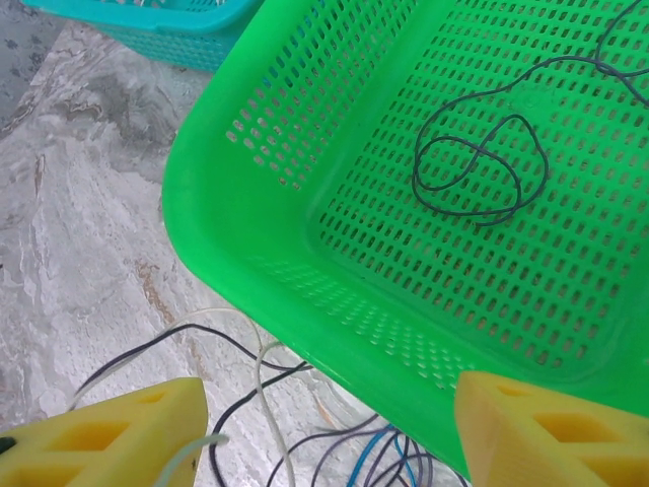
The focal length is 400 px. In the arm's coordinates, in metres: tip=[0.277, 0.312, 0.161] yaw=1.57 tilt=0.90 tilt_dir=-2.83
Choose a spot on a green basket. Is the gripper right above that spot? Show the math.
Green basket: at (294, 213)
Spot straight below the gripper: (377, 398)
Offset right in the image ≈ -0.070 m
Offset up in the image ≈ 0.120 m
Image right, in the arm's axes = (cos(yaw), sin(yaw)) = (cos(1.57), sin(1.57)) = (0.001, 1.000)
Image up, in the arm's axes = (-sin(yaw), cos(yaw)) = (-1.000, 0.001)
Move = offset right · image right + offset up · image up = -0.070 · (0.001, 1.000) + 0.120 · (-1.000, 0.001) = (-0.120, -0.070) m
Target = tip + move = (0.277, 0.312) + (-0.120, -0.070) = (0.157, 0.242) m
Length of the move = √((-0.120)² + (-0.070)²) = 0.139 m
Lined up (within 0.02 m)? 0.139 ≥ 0.02, so no
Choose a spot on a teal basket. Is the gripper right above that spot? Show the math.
Teal basket: at (181, 32)
Spot straight below the gripper: (377, 398)
Offset right in the image ≈ -0.102 m
Offset up in the image ≈ 0.204 m
Image right, in the arm's axes = (cos(yaw), sin(yaw)) = (cos(1.57), sin(1.57)) = (0.001, 1.000)
Image up, in the arm's axes = (-sin(yaw), cos(yaw)) = (-1.000, 0.001)
Move = offset right · image right + offset up · image up = -0.102 · (0.001, 1.000) + 0.204 · (-1.000, 0.001) = (-0.204, -0.102) m
Target = tip + move = (0.277, 0.312) + (-0.204, -0.102) = (0.073, 0.210) m
Length of the move = √((-0.204)² + (-0.102)²) = 0.228 m
Lined up (within 0.02 m)? 0.228 ≥ 0.02, so no
